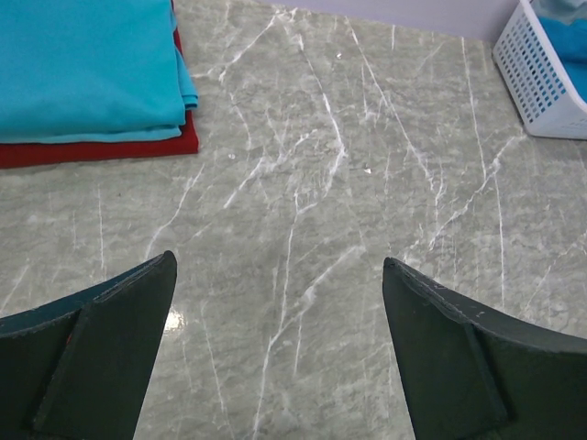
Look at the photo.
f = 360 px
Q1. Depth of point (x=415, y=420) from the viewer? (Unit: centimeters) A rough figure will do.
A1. 11 centimeters.

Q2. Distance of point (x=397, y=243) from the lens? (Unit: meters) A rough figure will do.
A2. 0.44 meters.

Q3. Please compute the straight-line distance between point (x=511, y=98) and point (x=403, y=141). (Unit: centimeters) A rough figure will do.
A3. 28 centimeters.

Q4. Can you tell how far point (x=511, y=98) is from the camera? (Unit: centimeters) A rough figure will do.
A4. 63 centimeters.

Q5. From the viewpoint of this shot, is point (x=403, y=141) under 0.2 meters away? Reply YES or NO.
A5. NO.

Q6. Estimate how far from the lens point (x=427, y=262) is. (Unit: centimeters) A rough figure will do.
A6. 44 centimeters.

